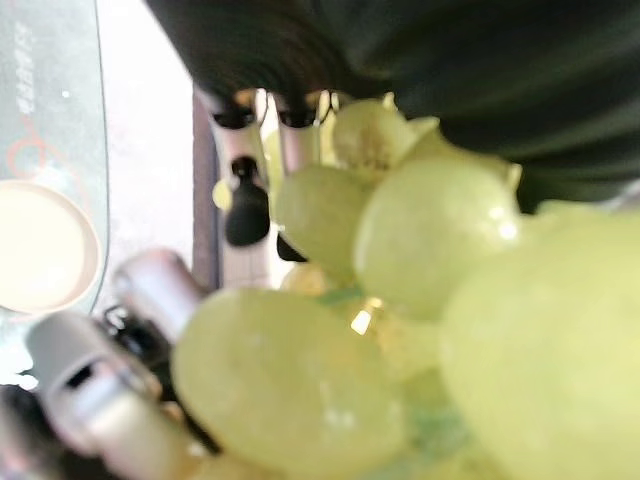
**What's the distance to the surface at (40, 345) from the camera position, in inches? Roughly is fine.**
It's about 3 inches away.

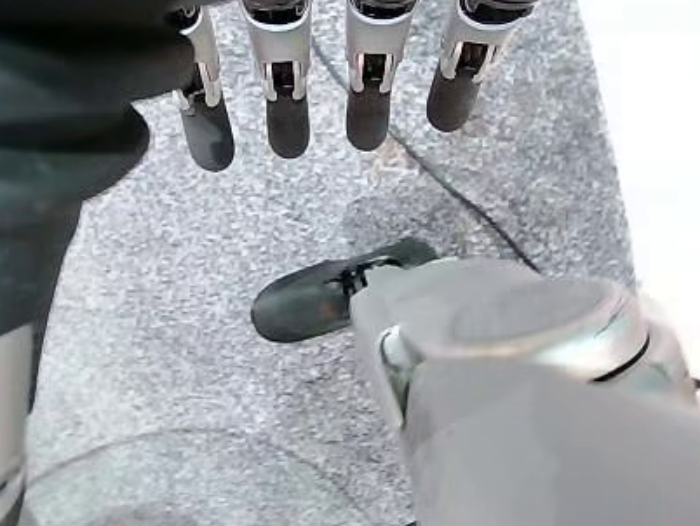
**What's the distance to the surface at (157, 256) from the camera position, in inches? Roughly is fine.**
It's about 23 inches away.

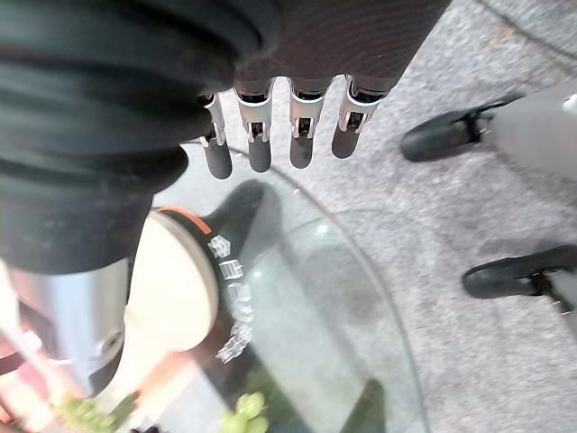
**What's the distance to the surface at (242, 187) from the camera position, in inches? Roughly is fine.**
It's about 12 inches away.

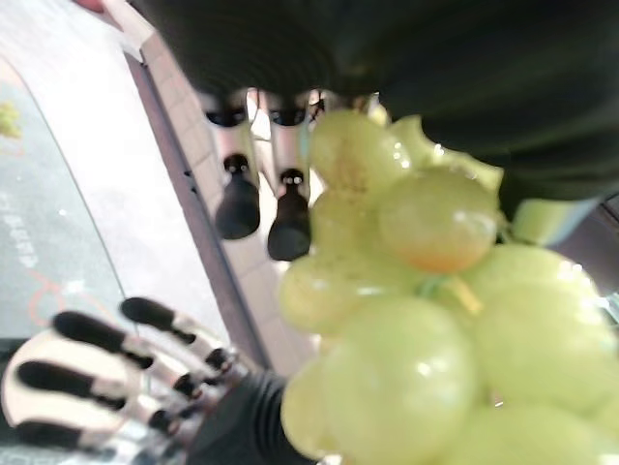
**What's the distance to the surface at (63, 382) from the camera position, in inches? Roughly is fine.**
It's about 6 inches away.

